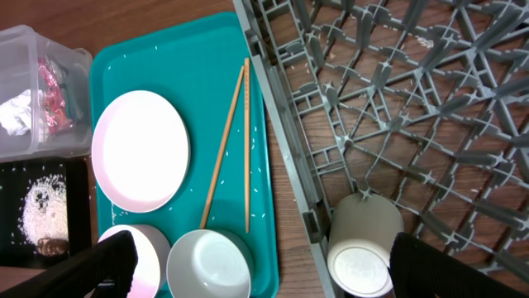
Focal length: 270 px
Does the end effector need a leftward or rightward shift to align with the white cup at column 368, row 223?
Right.
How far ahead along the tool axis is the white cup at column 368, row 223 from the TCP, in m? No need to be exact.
About 0.12 m.
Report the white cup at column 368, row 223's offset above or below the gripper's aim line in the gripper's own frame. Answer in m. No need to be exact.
Down: 0.09 m.
